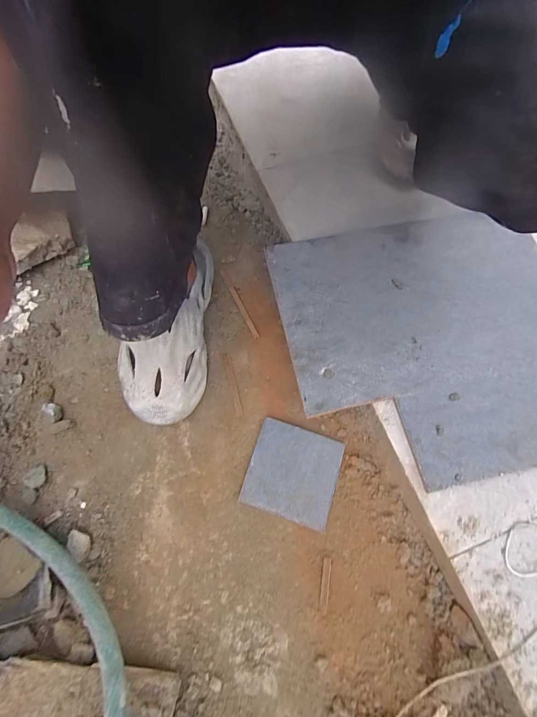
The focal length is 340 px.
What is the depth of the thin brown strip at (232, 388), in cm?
48.5
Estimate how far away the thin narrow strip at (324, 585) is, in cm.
39.4
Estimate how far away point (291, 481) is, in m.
0.430
